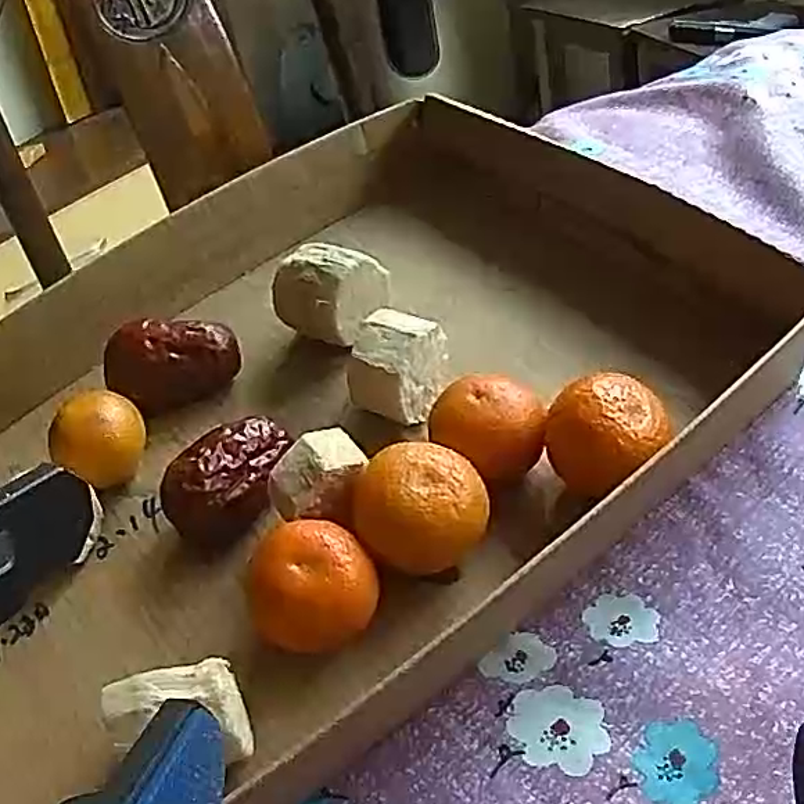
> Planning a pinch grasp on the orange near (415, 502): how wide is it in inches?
1.4 in.
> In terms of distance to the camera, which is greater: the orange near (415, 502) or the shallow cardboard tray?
The shallow cardboard tray.
